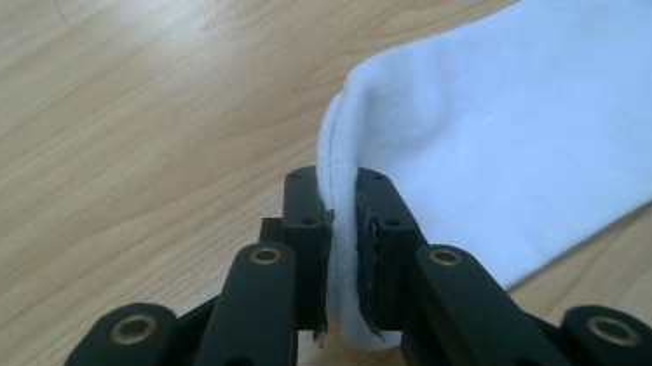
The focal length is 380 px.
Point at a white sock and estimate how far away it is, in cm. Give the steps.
Pixel: (509, 115)
Edge pixels: (441, 35), (553, 256)
Size in pixels = √((553 − 441)² + (256 − 35)²) = 248 px
Real size ≈ 8.2 cm
Distance from the camera = focal length × real size ÷ size in pixels = 380 × 8.2 ÷ 248 = 12.6 cm
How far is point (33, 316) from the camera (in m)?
0.12
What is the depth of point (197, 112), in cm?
15.1
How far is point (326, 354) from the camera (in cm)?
11.3
